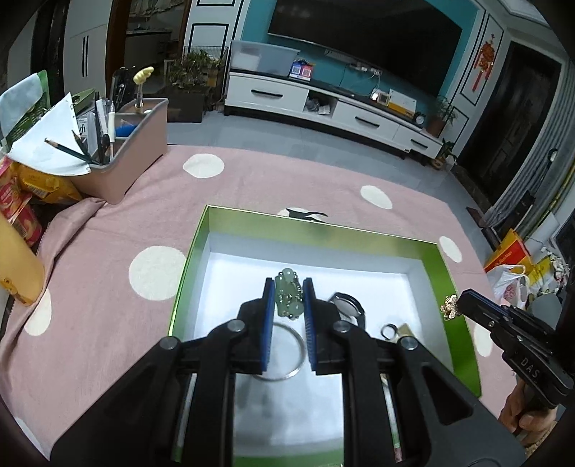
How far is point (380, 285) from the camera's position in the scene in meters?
0.265

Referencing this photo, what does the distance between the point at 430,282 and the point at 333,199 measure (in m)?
0.207

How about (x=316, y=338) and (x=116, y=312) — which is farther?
(x=116, y=312)

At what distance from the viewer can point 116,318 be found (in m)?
0.157

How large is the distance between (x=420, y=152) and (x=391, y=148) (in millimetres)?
329

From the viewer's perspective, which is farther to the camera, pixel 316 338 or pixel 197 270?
pixel 197 270

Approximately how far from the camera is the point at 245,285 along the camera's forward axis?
0.224m

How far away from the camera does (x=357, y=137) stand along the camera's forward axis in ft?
5.729

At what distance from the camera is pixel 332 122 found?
1612mm

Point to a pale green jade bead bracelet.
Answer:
[288,295]

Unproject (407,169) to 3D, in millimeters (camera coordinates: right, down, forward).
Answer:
(1094, -535, 1755)

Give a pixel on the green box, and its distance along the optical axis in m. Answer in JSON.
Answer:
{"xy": [186, 265], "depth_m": 0.147}

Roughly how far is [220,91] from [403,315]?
188.1 centimetres

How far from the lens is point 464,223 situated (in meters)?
1.437

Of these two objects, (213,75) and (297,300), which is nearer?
(297,300)

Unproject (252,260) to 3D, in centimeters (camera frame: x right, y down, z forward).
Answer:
(-4.0, 3.7, 24.4)

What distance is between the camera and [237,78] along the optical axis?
1308 mm

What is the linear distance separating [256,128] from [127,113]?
4.449ft

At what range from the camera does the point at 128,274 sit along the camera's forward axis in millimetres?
193
